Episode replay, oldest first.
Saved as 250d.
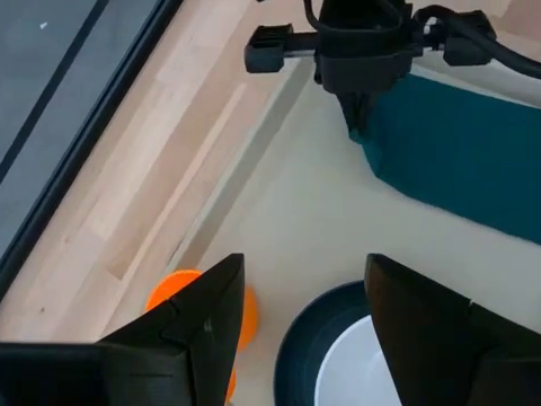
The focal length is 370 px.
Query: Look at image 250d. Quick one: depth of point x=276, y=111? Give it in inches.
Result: 16.7 inches
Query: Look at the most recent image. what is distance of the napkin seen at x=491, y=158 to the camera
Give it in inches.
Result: 14.1 inches
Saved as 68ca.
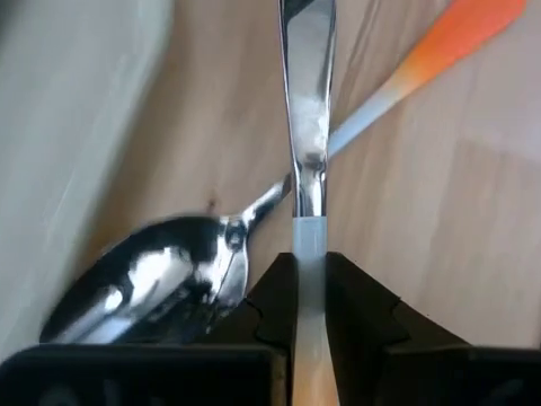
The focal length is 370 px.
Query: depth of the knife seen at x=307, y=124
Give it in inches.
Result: 4.0 inches
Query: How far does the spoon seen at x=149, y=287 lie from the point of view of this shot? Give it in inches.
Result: 4.1 inches
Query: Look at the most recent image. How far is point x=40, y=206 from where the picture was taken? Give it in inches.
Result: 4.4 inches
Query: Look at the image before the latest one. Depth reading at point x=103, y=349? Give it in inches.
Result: 1.4 inches
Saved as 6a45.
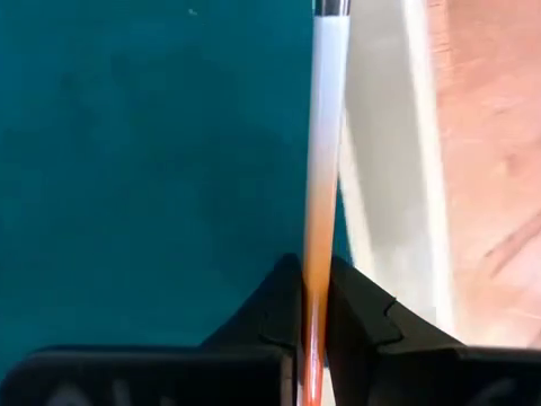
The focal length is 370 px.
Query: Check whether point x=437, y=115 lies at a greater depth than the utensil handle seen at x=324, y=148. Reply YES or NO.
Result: YES
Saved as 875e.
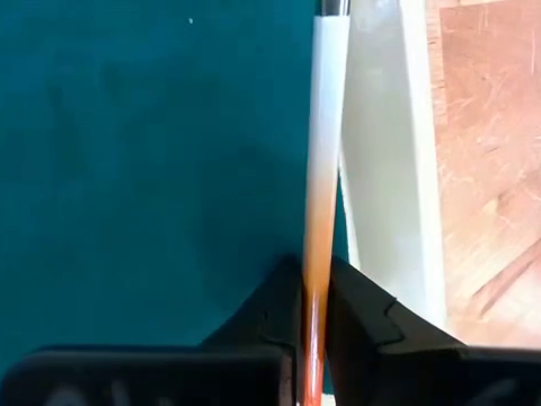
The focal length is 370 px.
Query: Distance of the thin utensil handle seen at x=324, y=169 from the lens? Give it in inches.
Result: 3.1 inches
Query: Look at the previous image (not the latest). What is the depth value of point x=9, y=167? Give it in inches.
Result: 3.2 inches
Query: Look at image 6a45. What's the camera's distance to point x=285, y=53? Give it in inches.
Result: 4.5 inches
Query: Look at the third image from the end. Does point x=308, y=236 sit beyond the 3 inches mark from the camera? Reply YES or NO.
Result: YES
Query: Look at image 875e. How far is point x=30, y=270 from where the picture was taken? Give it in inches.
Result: 3.1 inches
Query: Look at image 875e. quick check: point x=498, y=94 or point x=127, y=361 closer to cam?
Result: point x=127, y=361
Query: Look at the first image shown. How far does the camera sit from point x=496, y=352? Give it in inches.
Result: 2.2 inches
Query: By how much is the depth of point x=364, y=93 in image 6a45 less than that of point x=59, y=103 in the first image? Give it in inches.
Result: 66.1 inches
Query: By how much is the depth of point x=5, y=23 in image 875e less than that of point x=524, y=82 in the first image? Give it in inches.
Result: 11.2 inches
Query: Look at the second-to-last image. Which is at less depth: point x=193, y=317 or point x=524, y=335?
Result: point x=193, y=317
